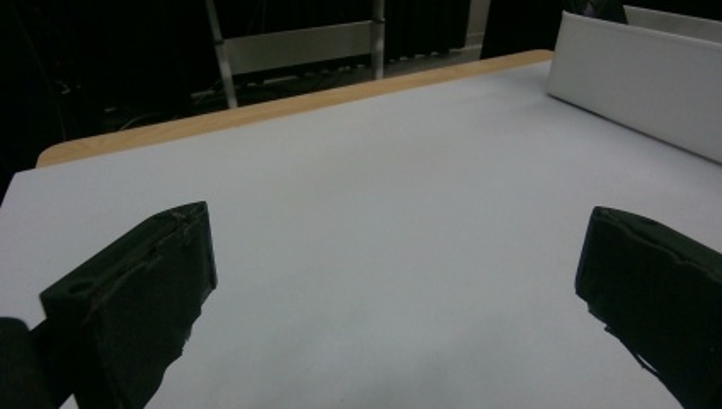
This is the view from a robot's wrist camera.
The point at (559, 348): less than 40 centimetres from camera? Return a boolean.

True

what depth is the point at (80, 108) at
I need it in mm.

1491 millimetres

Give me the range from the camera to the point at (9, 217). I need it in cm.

28.0 centimetres

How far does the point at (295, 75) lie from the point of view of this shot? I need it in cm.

222.8 centimetres

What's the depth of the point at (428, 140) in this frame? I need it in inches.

14.7 inches

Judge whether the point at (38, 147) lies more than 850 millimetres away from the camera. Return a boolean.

True

